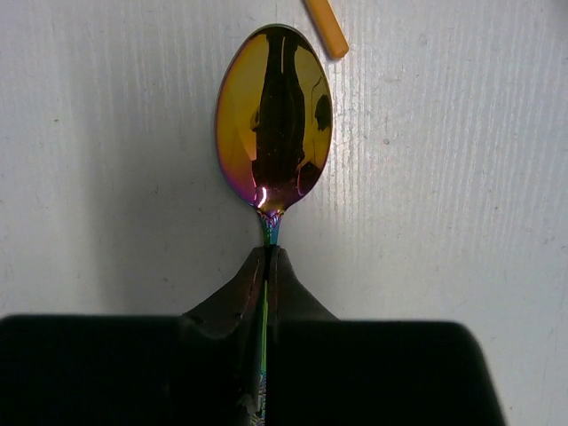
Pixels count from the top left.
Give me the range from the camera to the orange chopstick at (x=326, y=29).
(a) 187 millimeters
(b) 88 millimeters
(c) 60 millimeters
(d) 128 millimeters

d

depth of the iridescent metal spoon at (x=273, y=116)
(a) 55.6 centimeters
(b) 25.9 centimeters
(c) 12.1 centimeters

c

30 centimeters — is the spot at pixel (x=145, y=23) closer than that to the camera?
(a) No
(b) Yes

b

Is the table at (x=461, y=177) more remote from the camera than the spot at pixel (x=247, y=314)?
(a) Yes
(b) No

a

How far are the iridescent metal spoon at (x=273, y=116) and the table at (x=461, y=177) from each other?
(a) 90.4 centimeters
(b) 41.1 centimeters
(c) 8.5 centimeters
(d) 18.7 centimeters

c

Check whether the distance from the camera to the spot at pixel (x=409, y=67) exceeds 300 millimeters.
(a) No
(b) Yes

a

